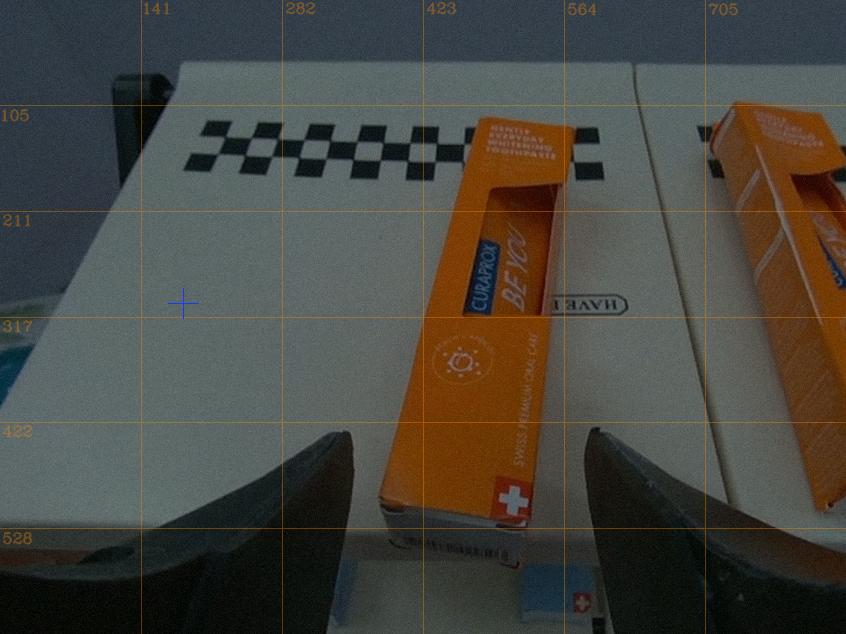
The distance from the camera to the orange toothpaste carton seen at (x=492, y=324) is 16 cm.
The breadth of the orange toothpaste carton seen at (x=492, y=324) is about 3 cm.
